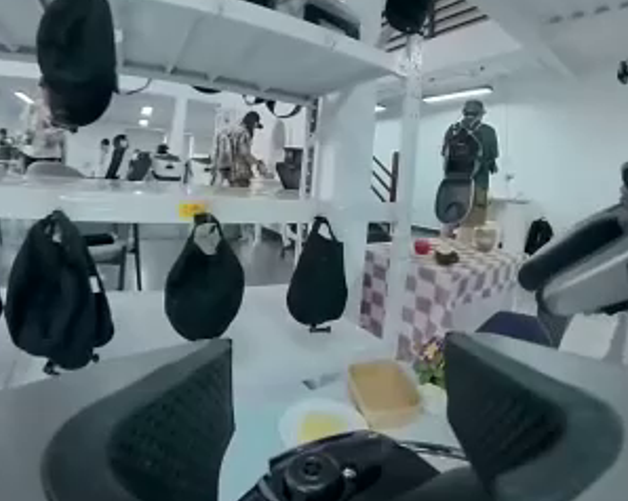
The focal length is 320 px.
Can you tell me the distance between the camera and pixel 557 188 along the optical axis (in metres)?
3.299

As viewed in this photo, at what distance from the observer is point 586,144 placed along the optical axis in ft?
9.568

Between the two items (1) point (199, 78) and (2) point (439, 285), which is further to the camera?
(2) point (439, 285)

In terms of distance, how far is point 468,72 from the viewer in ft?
11.997

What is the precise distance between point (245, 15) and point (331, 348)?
85.7 cm

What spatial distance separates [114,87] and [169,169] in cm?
540.5

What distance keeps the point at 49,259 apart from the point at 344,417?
57.8cm

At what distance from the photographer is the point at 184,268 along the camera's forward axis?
1.916 feet

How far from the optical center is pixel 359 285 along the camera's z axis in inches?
58.61

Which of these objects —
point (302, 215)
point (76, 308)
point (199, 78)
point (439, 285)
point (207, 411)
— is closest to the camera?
point (207, 411)

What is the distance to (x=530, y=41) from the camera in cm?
228.4

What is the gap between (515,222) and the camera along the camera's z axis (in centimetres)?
371.7

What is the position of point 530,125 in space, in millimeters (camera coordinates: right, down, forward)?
(2864, -1560, 3430)

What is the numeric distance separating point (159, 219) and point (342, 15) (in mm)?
834

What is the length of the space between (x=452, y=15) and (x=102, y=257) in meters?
4.541

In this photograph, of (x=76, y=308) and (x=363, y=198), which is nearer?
(x=76, y=308)

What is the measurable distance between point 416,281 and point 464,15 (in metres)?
3.831

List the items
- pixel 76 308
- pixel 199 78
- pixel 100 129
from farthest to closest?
pixel 100 129 > pixel 199 78 > pixel 76 308

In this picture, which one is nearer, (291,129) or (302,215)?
(302,215)

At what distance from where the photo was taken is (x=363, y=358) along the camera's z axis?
3.007ft

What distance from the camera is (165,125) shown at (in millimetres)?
4990

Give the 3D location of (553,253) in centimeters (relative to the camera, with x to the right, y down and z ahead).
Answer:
(20.5, 1.0, 23.5)

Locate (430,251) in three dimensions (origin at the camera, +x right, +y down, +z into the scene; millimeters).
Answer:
(572, 16, 1512)
